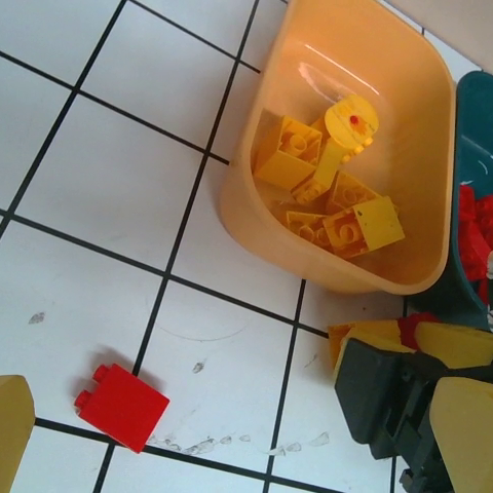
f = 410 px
The lone red brick has a width of 4.0 centimetres.
The orange bowl lies at roughly 24.0 centimetres from the camera.
